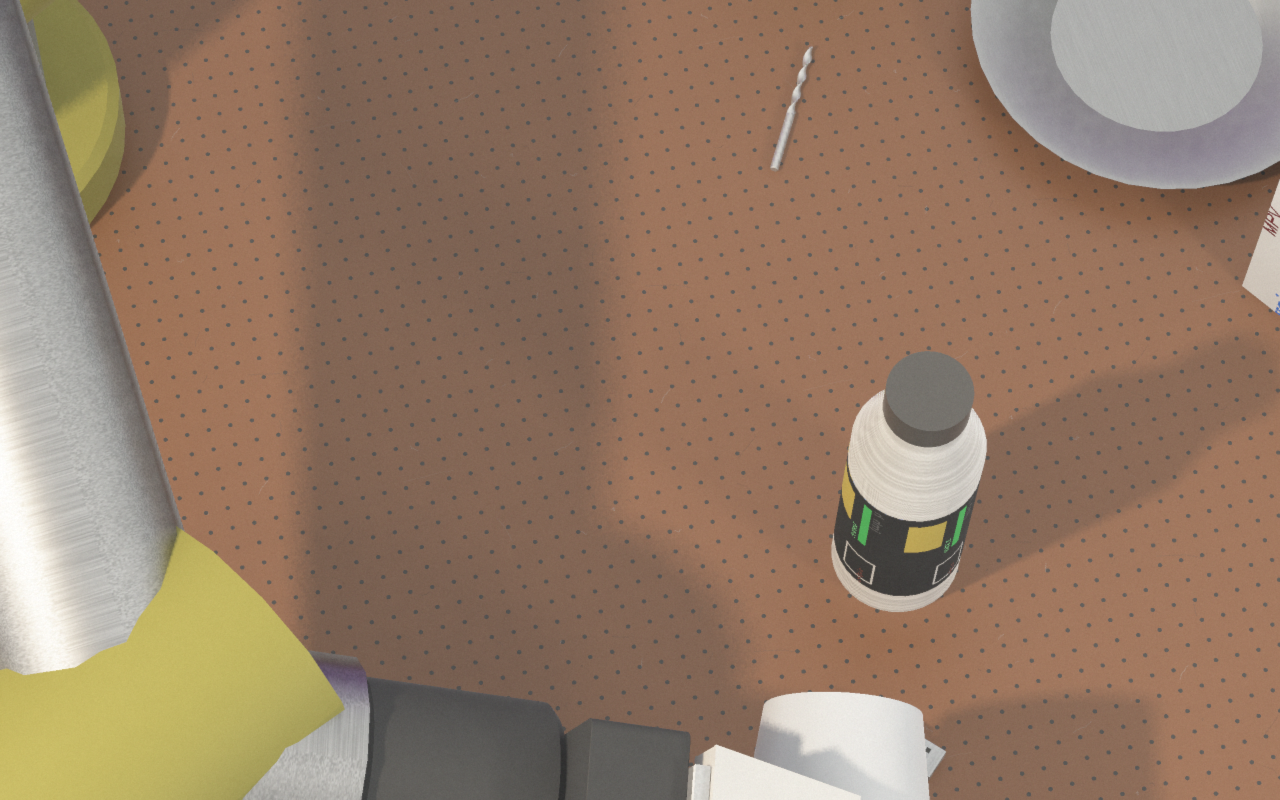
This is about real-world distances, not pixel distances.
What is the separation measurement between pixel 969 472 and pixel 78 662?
1.075ft

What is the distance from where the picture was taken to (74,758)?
1236 millimetres

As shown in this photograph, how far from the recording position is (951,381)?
137.6cm

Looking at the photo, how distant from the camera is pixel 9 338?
124.7 cm

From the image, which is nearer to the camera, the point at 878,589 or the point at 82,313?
the point at 82,313

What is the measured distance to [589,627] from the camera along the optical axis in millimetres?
1481

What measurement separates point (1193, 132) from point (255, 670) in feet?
1.62

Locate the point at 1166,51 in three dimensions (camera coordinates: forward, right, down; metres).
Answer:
(1.588, 0.205, -0.136)

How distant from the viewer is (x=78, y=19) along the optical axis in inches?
60.82

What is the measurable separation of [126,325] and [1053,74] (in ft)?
1.21

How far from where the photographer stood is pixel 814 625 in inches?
58.42

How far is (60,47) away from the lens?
5.050ft

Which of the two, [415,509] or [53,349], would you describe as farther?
[415,509]

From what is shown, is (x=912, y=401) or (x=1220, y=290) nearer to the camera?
(x=912, y=401)

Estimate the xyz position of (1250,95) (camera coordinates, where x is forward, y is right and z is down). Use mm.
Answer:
(1580, 237, -118)

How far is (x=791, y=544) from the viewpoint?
1498 millimetres

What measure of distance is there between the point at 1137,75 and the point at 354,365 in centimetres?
32.6
